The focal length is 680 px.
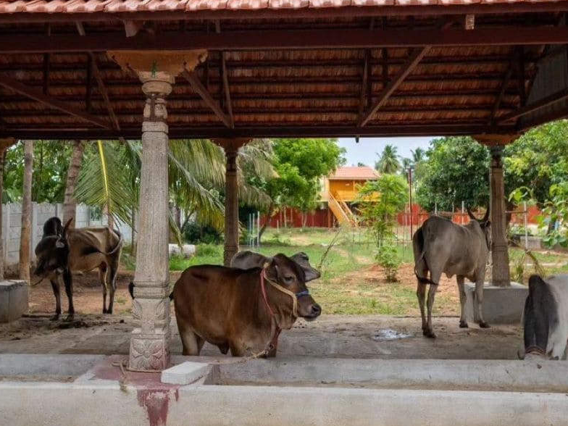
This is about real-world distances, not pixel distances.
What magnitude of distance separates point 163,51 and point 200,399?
247 cm

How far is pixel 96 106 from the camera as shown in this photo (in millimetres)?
9019

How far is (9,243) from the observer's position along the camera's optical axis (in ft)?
53.7

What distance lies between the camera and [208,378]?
4955 millimetres

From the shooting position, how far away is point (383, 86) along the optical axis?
8500mm

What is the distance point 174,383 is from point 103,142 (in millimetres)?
9868

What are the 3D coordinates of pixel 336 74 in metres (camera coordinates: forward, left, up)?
(8.28, -0.64, 1.71)

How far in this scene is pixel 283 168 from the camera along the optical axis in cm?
3434

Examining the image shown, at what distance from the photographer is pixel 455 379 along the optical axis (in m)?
5.26

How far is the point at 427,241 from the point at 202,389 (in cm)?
450

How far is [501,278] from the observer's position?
9289mm

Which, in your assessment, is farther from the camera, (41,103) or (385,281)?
(385,281)

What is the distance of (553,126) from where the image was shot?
647 inches

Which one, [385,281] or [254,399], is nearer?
[254,399]

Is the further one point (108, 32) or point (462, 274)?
point (462, 274)

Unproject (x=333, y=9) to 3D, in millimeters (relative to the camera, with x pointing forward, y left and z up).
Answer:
(4413, -328, 1344)

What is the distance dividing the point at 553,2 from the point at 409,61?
1517mm

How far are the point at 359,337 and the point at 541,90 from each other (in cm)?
368

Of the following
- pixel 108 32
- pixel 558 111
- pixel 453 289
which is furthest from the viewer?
pixel 453 289

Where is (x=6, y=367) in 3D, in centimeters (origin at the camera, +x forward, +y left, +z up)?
(533, 217, -120)

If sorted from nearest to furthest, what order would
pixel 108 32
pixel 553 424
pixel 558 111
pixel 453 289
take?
pixel 553 424
pixel 108 32
pixel 558 111
pixel 453 289

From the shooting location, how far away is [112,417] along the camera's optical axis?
4435mm

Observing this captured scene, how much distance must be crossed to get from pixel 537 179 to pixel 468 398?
2183 cm
